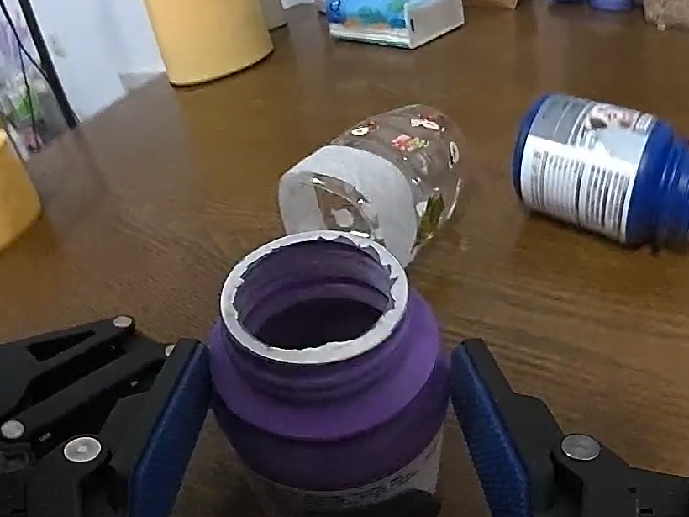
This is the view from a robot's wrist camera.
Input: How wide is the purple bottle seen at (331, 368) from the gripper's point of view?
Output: 52 mm
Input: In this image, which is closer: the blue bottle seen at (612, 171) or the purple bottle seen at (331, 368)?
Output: the purple bottle
